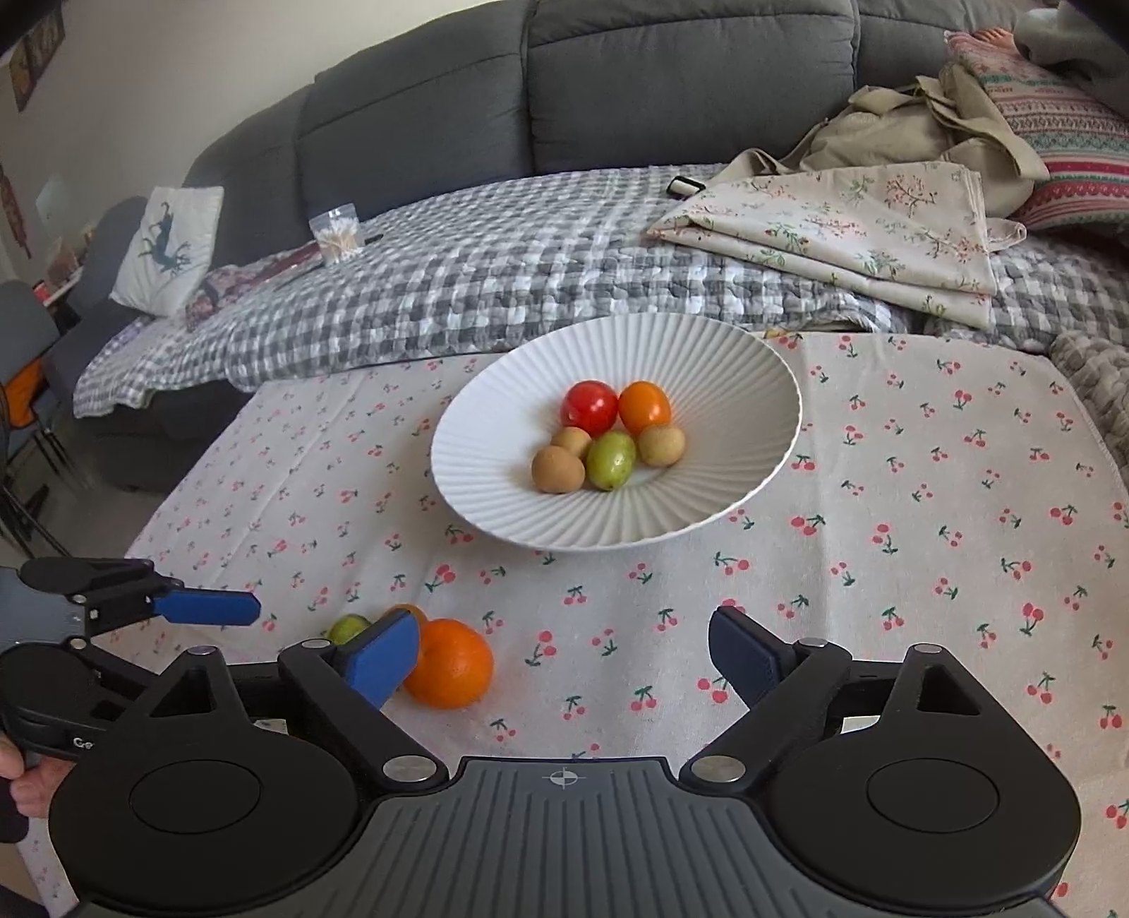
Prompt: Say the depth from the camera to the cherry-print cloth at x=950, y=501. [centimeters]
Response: Close to 22.6 centimeters.

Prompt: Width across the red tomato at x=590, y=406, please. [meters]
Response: I'd say 0.033 meters.

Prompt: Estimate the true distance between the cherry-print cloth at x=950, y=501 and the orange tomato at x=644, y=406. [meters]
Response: Roughly 0.185 meters in a straight line.

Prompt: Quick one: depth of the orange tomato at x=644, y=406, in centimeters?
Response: I'd estimate 30.4 centimeters.

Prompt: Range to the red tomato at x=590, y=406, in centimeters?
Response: It's roughly 31.0 centimeters from the lens.

